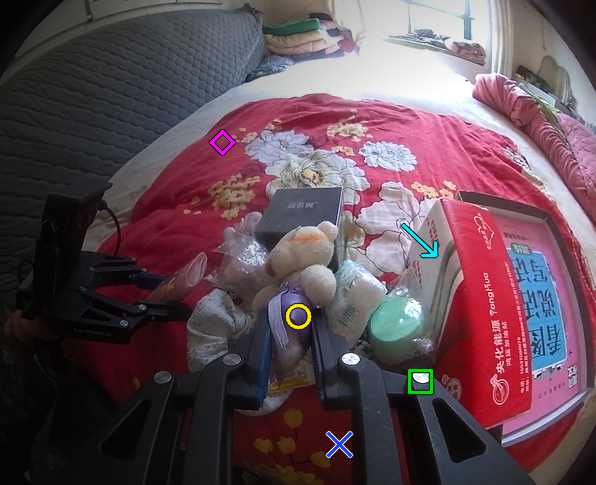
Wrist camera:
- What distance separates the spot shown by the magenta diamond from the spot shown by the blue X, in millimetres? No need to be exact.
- 542 millimetres
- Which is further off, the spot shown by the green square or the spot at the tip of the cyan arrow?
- the spot at the tip of the cyan arrow
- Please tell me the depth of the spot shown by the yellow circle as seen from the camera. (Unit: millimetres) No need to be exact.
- 114 millimetres
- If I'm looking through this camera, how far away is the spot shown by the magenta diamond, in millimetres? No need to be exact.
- 445 millimetres
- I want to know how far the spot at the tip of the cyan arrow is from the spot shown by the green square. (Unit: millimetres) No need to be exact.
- 123 millimetres
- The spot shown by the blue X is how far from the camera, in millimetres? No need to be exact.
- 138 millimetres
